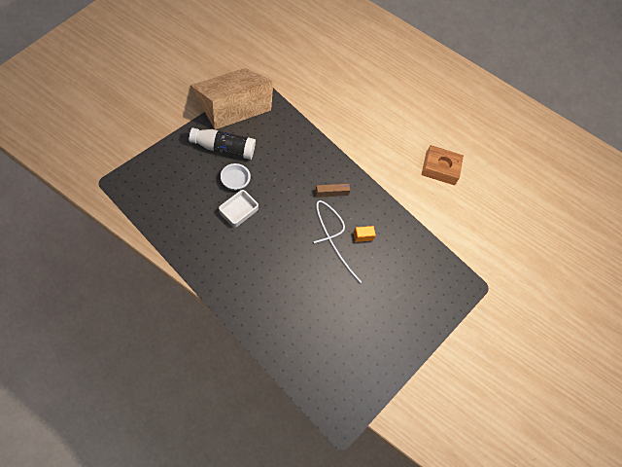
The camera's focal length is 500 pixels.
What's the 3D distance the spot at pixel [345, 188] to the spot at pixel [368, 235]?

Approx. 0.12 m.

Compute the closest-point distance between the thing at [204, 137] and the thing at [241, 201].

Approx. 0.08 m.

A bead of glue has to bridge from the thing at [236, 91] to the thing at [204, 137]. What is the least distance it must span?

Approx. 0.02 m.

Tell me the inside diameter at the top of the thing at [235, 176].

Approx. 0.05 m.

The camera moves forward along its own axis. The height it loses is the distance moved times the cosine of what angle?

Approx. 26 degrees.

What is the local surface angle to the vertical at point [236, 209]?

Approx. 90 degrees.

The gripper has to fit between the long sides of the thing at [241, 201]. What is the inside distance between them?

Approx. 0.04 m.

